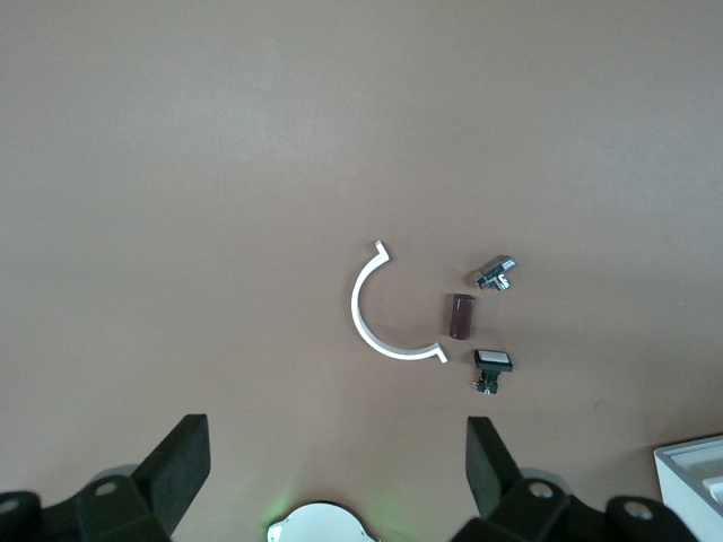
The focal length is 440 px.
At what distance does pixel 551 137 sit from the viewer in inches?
22.88

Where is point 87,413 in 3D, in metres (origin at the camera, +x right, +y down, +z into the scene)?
(-0.458, 0.228, 0.716)

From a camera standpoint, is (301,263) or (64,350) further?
(64,350)

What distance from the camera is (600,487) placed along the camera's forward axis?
0.68 metres

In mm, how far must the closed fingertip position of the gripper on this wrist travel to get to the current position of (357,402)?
533

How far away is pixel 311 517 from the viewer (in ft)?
2.30

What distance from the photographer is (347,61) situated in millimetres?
578

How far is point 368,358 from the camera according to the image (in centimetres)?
66.3

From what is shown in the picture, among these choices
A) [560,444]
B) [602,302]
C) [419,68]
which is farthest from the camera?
[560,444]

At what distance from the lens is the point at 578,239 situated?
23.89 inches

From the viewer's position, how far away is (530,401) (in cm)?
66.1

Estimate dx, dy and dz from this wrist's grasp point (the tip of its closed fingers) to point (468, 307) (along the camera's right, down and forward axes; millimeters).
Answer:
(154, -18, 447)

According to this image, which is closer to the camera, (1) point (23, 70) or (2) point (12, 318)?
(1) point (23, 70)

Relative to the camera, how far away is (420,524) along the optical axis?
0.72m

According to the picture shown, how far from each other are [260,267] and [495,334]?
360 mm

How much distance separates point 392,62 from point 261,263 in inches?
13.04

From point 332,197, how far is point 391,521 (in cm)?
53.5

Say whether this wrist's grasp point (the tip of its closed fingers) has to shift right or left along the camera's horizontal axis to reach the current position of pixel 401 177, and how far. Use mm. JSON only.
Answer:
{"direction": "right", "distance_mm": 61}

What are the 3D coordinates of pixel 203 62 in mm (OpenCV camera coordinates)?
(-219, -290, 590)

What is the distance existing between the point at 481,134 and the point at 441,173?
0.07 m

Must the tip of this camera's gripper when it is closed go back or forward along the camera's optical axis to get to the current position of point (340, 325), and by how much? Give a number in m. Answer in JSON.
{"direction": "forward", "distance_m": 0.491}

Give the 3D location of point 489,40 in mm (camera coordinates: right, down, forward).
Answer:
(161, -305, 562)

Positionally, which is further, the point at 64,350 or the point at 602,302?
the point at 64,350

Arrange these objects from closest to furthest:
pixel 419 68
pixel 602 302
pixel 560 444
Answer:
1. pixel 419 68
2. pixel 602 302
3. pixel 560 444

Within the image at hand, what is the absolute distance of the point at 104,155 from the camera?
62.5 centimetres

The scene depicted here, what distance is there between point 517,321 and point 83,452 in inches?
29.20

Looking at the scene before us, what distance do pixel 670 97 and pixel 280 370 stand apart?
0.66 metres
